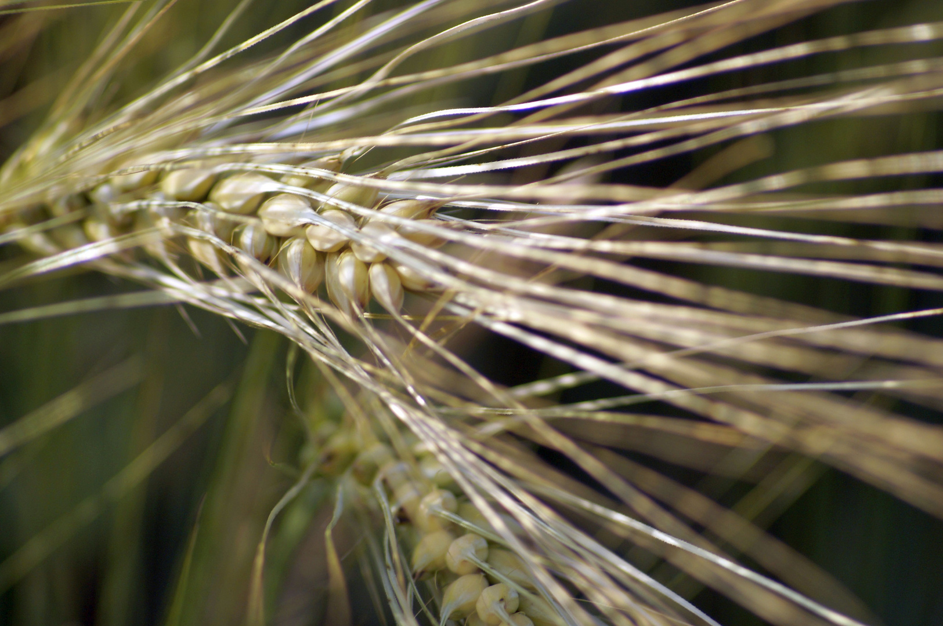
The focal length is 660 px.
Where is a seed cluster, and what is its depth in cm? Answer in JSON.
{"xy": [273, 227], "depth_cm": 7.3}
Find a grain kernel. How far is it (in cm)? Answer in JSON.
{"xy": [241, 192], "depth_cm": 7.6}
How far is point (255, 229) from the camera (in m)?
0.07
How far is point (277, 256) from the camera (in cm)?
7.7
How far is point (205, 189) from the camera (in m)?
0.08
